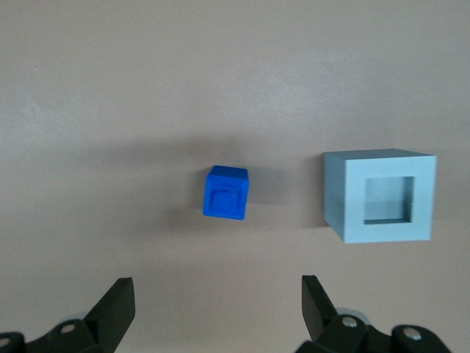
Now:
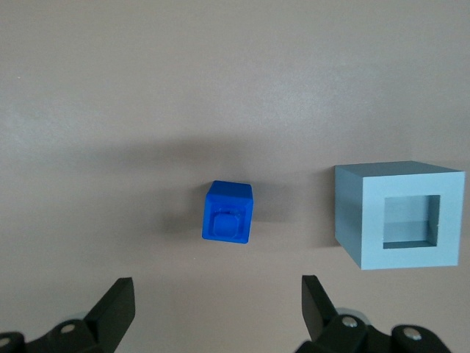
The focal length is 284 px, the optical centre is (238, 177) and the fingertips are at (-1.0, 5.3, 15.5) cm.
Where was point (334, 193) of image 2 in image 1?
[323, 178]
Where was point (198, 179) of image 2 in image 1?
[199, 164]
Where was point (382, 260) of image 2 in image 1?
[364, 235]
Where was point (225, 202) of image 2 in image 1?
[223, 182]
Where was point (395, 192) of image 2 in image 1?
[374, 173]
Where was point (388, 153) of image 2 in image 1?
[372, 141]
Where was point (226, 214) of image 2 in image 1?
[225, 192]
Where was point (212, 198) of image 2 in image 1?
[212, 179]
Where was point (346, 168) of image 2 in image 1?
[334, 154]
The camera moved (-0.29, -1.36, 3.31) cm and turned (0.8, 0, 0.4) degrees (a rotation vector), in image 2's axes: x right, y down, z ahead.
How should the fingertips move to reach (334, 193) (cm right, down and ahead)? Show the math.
Same point in image 1: (323, 178)
Lens distortion: small
Corrected for the turn = (323, 178) rotated by (-0.8, 0, -0.4) degrees = (323, 181)
Parallax in y = 181 - 193 = -12 px
Pixels from centre = 181 - 177 = 4 px
Depth = (focal length × move down - pixels from centre × move ahead) / parallax = (284 × (-1.36) - 4 × 3.31) / (-12) = (-386.24 - 13.24) / (-12) = -399.48 / (-12) = 33.3 cm
Right of the camera ≈ 11.3 cm
Down from the camera ≈ 2.0 cm
From the fingertips = (right, down, depth) - fingertips = (11.3, 2.0, 33.3) - (-1.0, 5.3, 15.5) = (12.3, -3.3, 17.8) cm
Between the fingers? no
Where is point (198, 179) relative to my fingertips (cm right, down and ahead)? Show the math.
Same point in image 1: (199, 164)
Lens distortion: small, but the parallax is too slight for a reliable depth
Depth by eye ≈ 33.4 cm
Right of the camera = (x - centre x) × depth / focal length = (198 - 238) × 33.4 / 284 = -4.7 cm
Down from the camera = (y - centre y) × depth / focal length = (179 - 177) × 33.4 / 284 = 0.2 cm
From the fingertips = (right, down, depth) - fingertips = (-4.7, 0.2, 33.4) - (-1.0, 5.3, 15.5) = (-3.7, -5.1, 17.9) cm
Between the fingers? no
